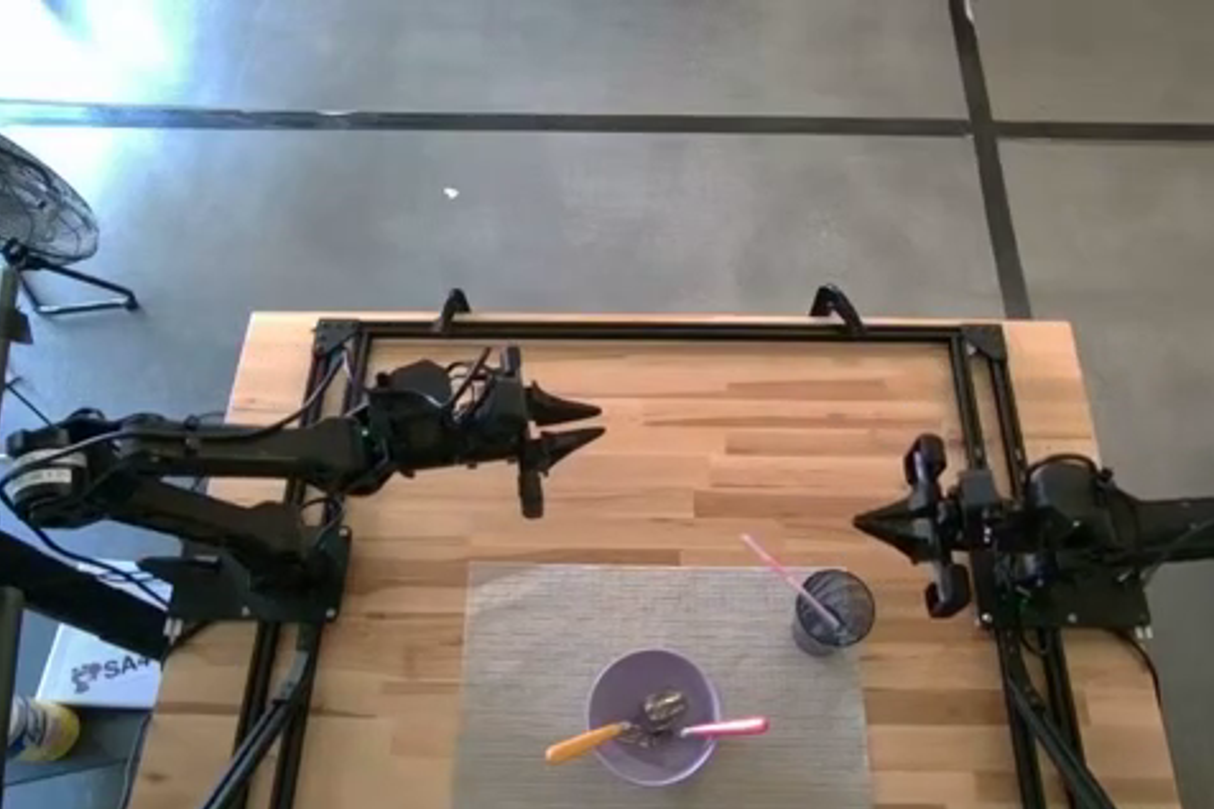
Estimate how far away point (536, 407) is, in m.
0.855
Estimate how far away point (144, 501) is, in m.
0.760
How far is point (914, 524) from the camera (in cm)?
82.4
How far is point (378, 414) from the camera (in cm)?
75.2
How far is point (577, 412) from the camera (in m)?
0.872
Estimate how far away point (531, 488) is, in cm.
80.0
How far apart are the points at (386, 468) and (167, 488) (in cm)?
21.8
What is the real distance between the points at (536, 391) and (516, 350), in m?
0.052
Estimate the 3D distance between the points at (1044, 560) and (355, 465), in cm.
74.6
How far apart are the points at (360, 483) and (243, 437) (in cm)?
11.4
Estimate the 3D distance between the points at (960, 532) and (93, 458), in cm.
81.1
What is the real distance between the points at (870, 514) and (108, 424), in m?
0.714
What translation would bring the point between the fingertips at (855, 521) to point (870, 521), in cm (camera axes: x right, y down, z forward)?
1.4, -0.1, -0.8
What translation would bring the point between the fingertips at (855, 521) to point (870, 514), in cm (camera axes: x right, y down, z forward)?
1.5, -0.8, -0.4
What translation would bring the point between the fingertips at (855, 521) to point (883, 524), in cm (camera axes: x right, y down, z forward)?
2.6, 0.2, -1.1
